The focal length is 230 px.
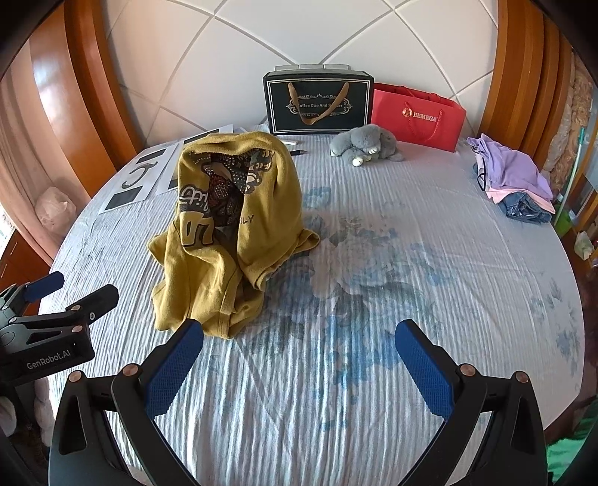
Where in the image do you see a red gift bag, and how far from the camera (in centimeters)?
(419, 116), 46.7 centimeters

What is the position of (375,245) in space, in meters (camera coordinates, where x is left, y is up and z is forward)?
(-0.123, 0.017, 0.352)

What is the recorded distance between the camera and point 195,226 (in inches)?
10.29

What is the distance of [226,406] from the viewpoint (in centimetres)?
22.7

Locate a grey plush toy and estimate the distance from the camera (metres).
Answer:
[364, 144], 0.445 metres

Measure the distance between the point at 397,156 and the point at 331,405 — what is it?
0.519 m

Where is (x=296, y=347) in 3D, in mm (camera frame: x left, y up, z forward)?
(1, -112, 271)

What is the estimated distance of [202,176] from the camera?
0.785 ft

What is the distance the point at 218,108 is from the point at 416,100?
686mm

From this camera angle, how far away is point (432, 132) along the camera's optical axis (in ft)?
1.619

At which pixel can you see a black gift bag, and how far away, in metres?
[318,103], 0.499 metres

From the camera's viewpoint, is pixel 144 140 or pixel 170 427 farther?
pixel 144 140

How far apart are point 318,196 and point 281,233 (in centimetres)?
17.0

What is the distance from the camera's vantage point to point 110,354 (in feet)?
0.861

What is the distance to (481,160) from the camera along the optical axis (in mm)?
399

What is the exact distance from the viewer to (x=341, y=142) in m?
0.463

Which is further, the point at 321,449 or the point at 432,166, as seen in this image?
the point at 432,166

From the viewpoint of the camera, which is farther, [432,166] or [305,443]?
[432,166]

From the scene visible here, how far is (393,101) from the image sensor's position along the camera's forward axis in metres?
0.457
